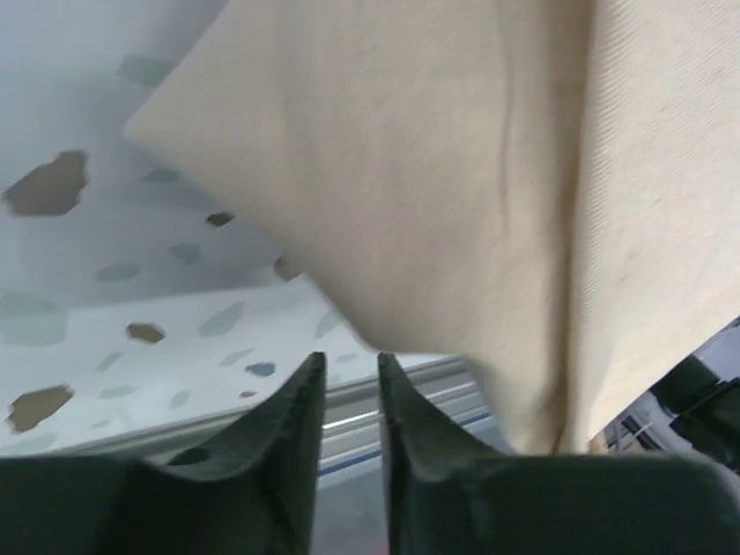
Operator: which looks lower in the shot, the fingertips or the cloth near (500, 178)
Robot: the fingertips
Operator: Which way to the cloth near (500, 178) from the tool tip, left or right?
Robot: right
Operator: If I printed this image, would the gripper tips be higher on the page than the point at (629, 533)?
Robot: yes
